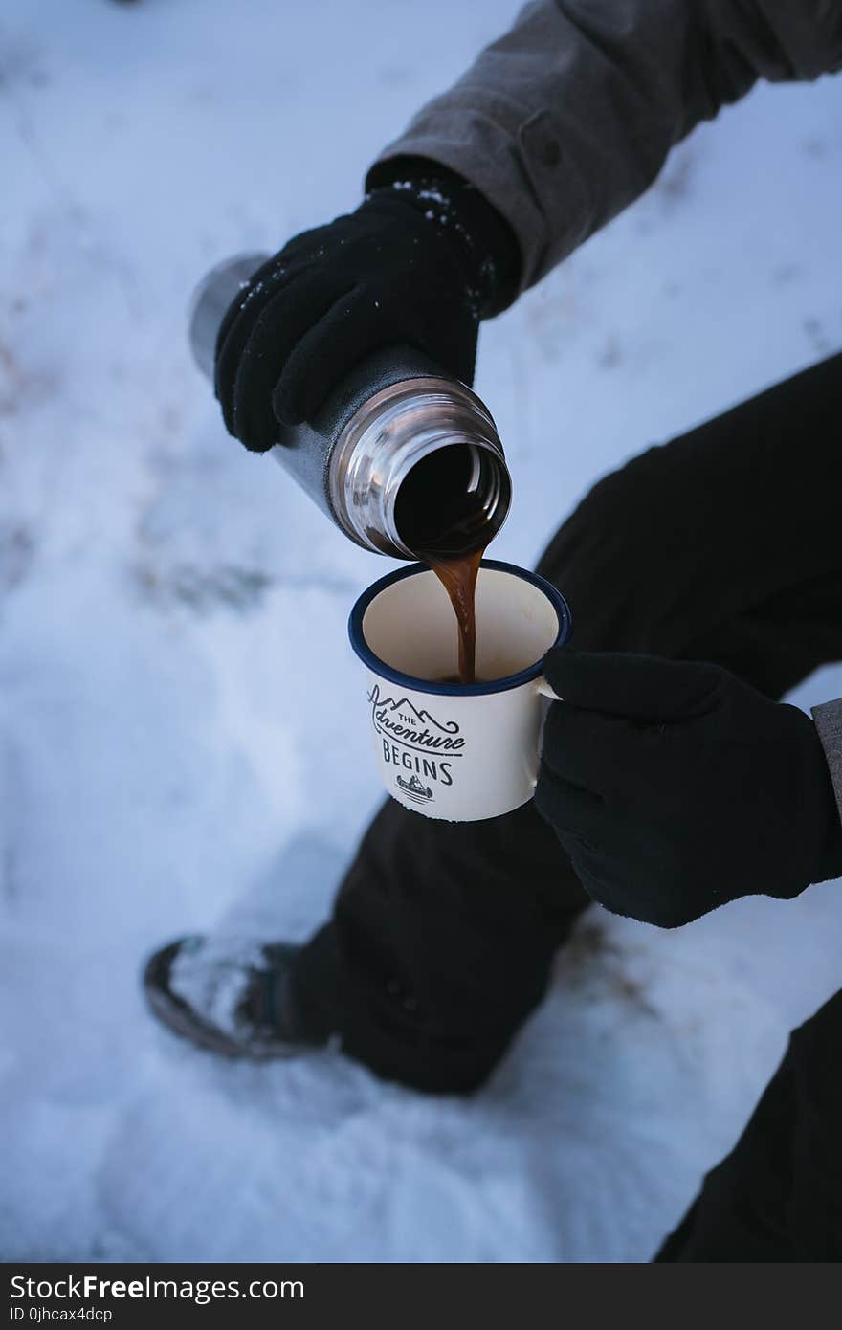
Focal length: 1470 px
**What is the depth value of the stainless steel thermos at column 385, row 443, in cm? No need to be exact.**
55

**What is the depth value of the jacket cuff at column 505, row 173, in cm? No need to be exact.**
70

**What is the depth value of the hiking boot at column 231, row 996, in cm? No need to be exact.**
87

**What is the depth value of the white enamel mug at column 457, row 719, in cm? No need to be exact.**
53

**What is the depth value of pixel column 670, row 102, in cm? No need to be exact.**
74

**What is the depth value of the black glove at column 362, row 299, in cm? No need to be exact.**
61

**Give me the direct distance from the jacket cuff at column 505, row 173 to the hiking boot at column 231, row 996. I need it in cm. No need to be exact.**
49

